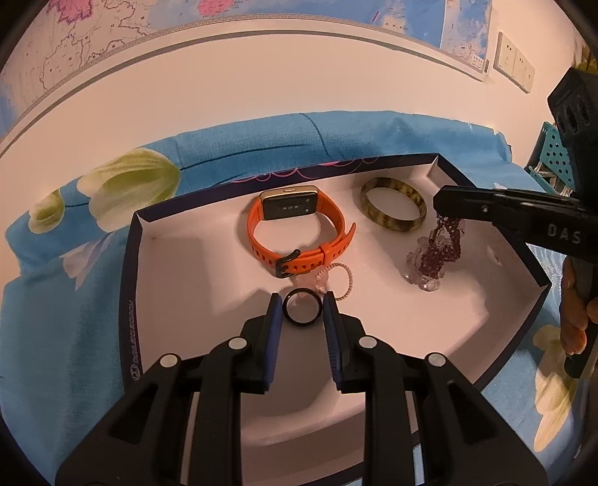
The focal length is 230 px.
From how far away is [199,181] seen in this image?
0.687 feet

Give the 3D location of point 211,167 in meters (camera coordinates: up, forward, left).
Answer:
(0.072, 0.205, 0.087)

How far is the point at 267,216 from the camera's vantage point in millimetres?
168

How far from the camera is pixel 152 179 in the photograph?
18.8 centimetres

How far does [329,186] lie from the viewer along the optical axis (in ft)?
0.612

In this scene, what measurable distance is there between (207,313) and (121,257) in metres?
0.093

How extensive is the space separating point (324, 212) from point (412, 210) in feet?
0.276

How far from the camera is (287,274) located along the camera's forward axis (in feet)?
0.460

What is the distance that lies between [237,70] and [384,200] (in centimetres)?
18.2

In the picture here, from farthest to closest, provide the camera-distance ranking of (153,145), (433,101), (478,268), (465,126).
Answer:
(465,126), (433,101), (153,145), (478,268)

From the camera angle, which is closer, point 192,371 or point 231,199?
point 192,371

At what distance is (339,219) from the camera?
0.157 meters

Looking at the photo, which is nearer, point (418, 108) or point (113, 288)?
point (113, 288)

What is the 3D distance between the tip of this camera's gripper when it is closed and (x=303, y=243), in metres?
0.043

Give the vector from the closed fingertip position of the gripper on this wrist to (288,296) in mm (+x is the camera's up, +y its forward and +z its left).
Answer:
(3, -1, 7)

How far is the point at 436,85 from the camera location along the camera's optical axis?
0.760 feet

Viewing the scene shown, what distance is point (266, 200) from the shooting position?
0.157 m

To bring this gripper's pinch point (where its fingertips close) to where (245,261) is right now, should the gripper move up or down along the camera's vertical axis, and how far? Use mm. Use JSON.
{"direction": "up", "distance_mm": 21}

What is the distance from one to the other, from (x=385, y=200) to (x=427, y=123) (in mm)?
181

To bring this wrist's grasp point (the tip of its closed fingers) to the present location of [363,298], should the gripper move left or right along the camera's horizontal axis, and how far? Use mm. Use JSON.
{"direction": "right", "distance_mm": 39}

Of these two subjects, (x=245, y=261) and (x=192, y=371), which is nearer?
(x=192, y=371)

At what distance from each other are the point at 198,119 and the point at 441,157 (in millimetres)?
257

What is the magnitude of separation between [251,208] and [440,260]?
13.4cm

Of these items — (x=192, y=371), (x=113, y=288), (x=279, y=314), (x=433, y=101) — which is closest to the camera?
(x=192, y=371)

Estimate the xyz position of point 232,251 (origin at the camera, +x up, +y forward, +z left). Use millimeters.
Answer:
(-7, 152, 46)

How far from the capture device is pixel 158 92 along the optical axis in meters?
0.149

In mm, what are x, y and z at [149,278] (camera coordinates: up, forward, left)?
(-26, 131, 103)
